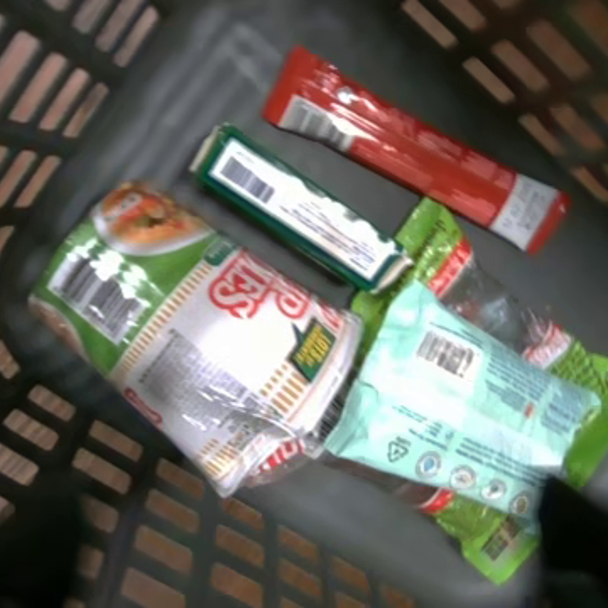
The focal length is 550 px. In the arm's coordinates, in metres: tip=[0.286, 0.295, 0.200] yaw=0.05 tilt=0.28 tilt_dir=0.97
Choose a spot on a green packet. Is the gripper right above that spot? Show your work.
Green packet: at (497, 541)
Spot straight below the gripper: (260, 333)
Error right in the image: about 0.137 m
Error up in the image: about -0.147 m
Image right, in the arm's axes = (cos(yaw), sin(yaw)) = (cos(0.05), sin(0.05)) = (0.999, 0.050)
Image up, in the arm's axes = (-sin(yaw), cos(yaw)) = (-0.050, 0.999)
Move = error right * image right + error up * image up = 0.137 * (0.999, 0.050) + (-0.147) * (-0.050, 0.999) = (0.144, -0.140) m
New position = tip + move = (0.286, 0.295) + (0.144, -0.140) = (0.430, 0.155) m
Distance to move = sqrt(0.144^2 + (-0.140)^2) = 0.201 m
Lined up (within 0.02 m)? 0.201 >= 0.02, so no
